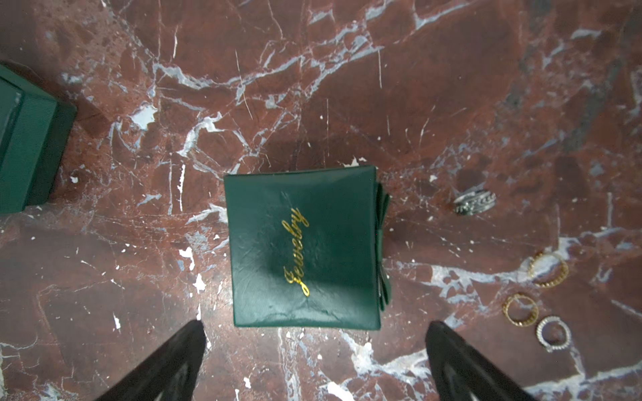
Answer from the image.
> If the gripper moves 2 cm in the direction it points, is it still short of the green box lettered Jewelry located at 301,246, or not? Return a boolean.
True
> how much sideways and how much vertical for the gripper to target the green box lettered Jewelry located at 301,246
(in cm) Just the number. Count right and down as positive.
[-0.7, -1.4]
